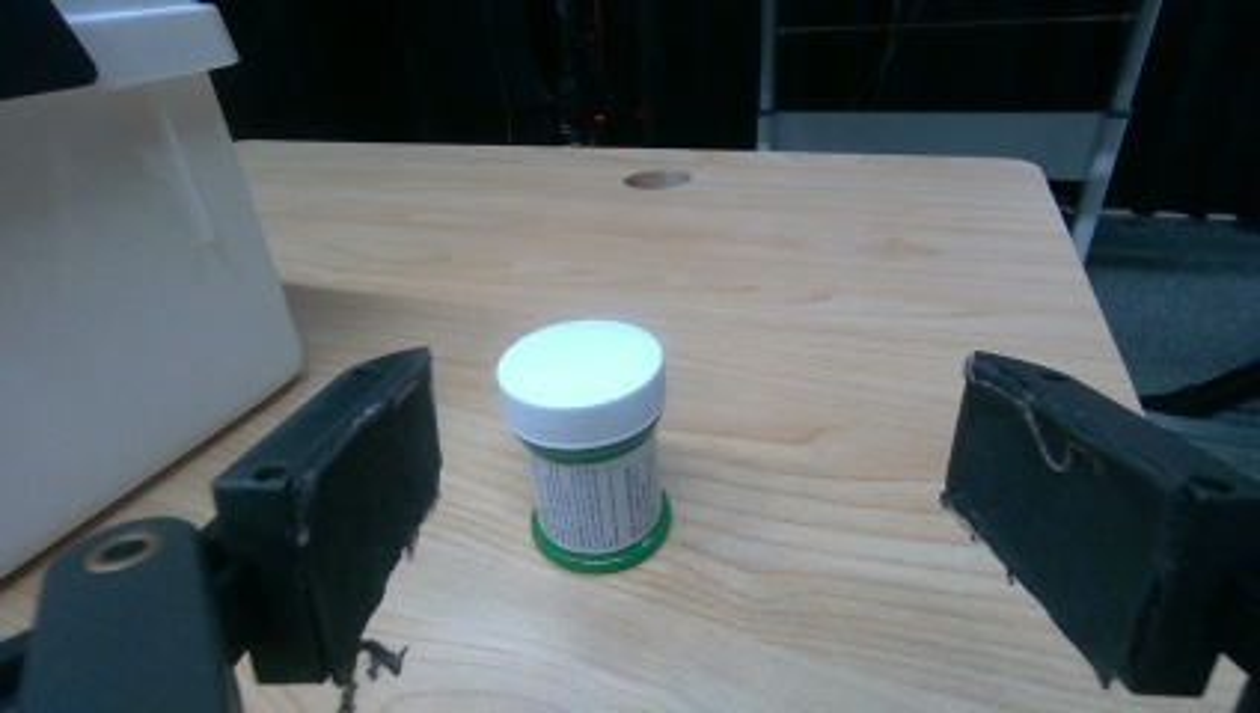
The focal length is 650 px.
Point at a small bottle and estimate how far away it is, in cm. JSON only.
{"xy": [583, 366], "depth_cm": 15.5}
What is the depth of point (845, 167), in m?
0.466
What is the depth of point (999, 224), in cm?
35.6
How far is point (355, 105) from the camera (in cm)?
208.1
